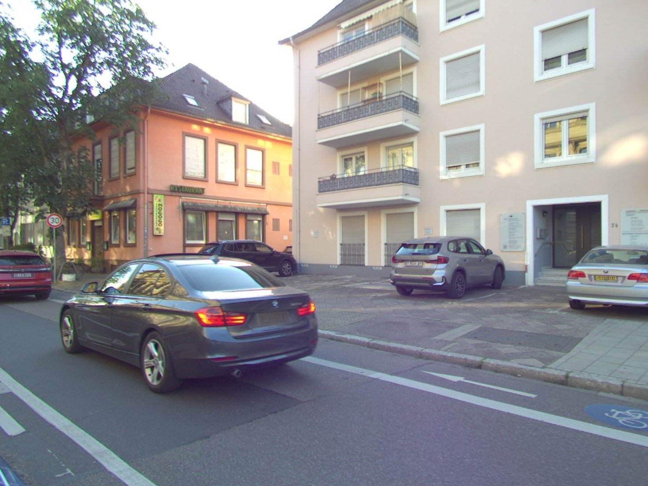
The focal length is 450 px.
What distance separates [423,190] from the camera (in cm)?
1672

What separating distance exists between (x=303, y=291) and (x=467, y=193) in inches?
472

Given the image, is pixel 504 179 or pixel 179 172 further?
pixel 179 172

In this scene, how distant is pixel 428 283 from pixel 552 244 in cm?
698

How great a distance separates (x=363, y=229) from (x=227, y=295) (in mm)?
14740

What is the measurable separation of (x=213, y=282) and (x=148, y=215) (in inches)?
785

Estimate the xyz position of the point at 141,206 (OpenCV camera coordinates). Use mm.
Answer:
(-9073, -1788, 22810)

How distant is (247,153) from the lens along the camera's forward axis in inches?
1086

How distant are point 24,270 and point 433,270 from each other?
11.2 m

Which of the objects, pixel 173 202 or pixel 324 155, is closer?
pixel 324 155

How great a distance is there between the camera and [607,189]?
12414 mm

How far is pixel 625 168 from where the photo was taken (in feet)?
39.7

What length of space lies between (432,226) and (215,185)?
14121mm

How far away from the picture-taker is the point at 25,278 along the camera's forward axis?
513 inches

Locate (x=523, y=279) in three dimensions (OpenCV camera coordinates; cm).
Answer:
(645, 114, 1404)

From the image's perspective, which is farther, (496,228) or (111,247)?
(111,247)

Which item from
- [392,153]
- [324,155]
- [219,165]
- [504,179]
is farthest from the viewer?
[219,165]

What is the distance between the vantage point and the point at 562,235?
15.1m

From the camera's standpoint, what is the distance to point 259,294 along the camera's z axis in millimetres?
4651

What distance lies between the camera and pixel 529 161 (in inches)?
549

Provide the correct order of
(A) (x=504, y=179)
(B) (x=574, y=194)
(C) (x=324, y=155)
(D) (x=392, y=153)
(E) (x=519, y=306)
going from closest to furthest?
(E) (x=519, y=306), (B) (x=574, y=194), (A) (x=504, y=179), (D) (x=392, y=153), (C) (x=324, y=155)

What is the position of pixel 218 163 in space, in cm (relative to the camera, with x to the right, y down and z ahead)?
(-606, -448, 2614)

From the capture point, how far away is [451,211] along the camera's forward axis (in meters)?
16.0
